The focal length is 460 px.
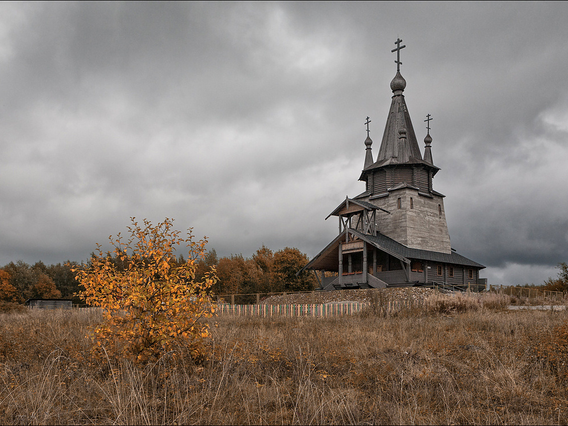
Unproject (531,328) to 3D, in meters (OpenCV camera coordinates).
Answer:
(6.16, 2.87, 11.29)

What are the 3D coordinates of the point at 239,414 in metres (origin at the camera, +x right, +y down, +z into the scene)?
(-0.58, 2.62, 5.93)

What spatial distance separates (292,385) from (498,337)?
5.44 metres

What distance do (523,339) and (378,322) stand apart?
5.35m

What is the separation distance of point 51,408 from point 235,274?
169 ft

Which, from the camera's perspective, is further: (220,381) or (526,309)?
(526,309)

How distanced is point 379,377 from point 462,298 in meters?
13.7

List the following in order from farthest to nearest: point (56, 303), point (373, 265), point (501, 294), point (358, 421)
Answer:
point (56, 303)
point (373, 265)
point (501, 294)
point (358, 421)

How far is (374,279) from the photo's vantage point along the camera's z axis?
33.7 metres

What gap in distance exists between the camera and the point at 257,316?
19.3 m

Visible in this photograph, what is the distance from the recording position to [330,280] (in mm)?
38573

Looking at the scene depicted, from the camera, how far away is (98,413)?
20.0ft

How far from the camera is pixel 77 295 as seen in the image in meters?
8.01

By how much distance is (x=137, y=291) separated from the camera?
7008 mm

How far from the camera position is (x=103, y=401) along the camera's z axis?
248 inches

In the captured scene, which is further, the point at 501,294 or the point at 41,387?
the point at 501,294

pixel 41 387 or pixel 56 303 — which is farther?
pixel 56 303

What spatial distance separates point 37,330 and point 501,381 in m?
11.4

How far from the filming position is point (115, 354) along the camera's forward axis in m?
7.90

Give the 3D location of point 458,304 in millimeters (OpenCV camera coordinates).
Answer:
(7164, 3778, 18666)

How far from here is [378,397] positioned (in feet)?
21.4

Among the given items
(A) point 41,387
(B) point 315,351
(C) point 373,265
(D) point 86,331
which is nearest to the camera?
(A) point 41,387

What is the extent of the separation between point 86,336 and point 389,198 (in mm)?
34123
